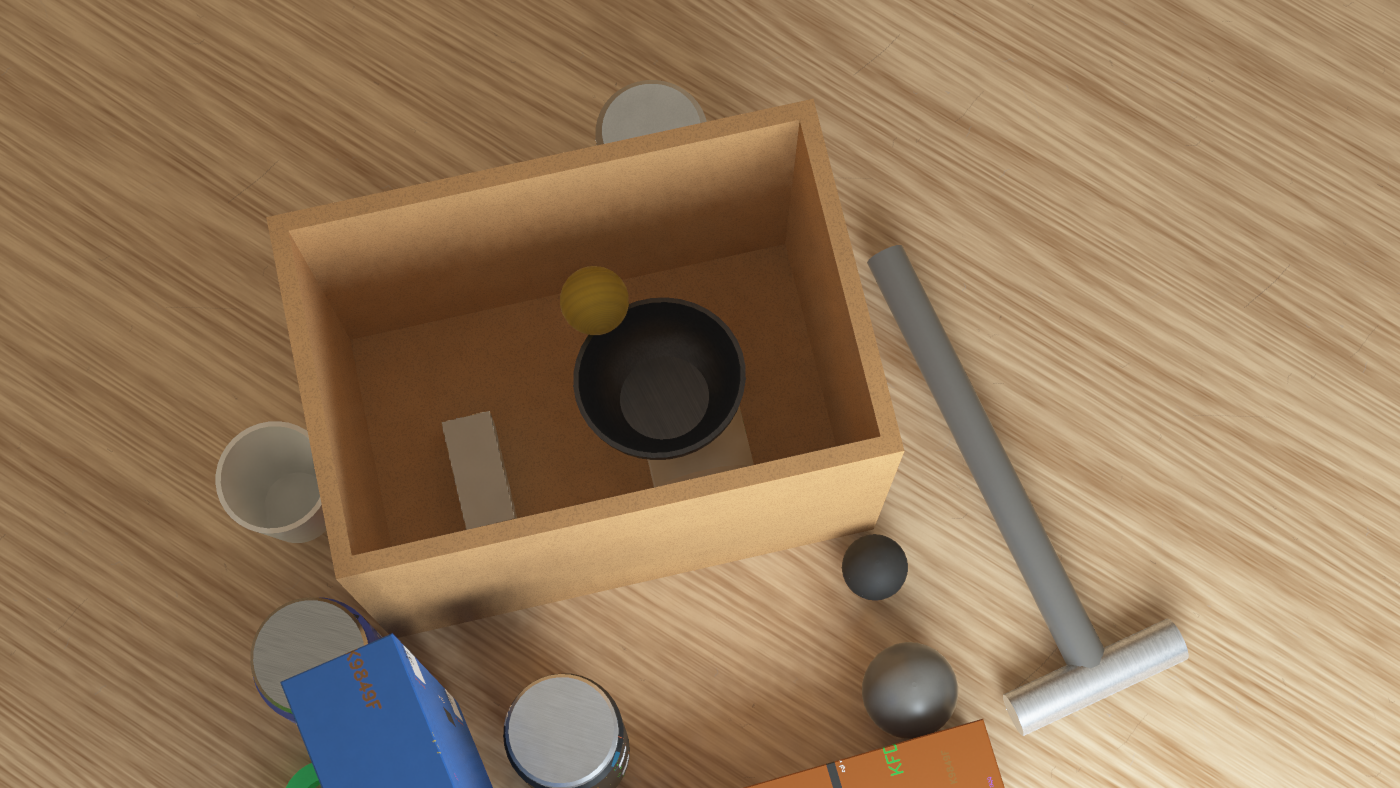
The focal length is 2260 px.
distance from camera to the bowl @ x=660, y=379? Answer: 4.4 ft
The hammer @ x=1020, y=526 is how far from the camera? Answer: 4.5 ft
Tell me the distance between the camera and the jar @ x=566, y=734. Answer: 4.0 ft
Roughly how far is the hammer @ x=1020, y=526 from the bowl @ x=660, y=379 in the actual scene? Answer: 0.8 ft
